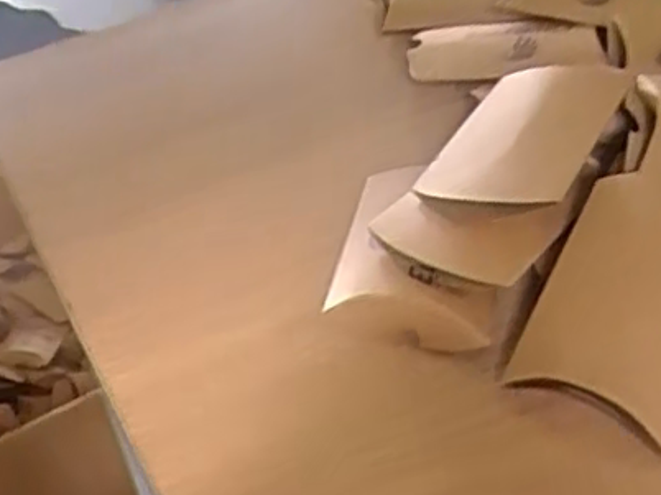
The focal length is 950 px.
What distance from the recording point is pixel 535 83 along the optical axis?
0.373 m

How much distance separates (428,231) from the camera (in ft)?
1.105

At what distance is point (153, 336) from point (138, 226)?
61mm

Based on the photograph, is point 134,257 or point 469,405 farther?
point 134,257

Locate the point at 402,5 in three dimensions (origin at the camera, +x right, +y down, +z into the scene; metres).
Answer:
(0.036, -0.120, 0.468)

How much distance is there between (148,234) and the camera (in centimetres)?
38.8

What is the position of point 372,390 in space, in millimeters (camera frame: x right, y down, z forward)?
(13, 46, 312)

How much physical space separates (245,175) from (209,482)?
0.163 meters

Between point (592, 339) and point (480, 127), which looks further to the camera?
point (480, 127)

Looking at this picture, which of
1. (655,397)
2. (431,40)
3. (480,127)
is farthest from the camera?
(431,40)

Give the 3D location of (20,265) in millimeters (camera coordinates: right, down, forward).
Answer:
(-356, 21, 1077)

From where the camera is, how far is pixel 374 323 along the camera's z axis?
1.073ft

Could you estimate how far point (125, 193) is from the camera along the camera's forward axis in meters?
0.404

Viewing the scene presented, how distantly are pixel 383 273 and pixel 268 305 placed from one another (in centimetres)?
4.6

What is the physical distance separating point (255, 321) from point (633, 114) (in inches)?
6.18

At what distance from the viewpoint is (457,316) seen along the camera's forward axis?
32.4 cm

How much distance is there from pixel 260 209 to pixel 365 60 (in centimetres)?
11.4

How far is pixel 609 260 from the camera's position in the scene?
12.22 inches

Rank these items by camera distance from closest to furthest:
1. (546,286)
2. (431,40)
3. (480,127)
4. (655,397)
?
(655,397) → (546,286) → (480,127) → (431,40)

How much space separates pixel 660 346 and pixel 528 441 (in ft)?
0.163

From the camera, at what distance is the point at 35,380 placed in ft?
3.014

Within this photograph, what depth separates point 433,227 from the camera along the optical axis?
338 mm

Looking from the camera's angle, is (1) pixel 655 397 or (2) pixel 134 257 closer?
(1) pixel 655 397
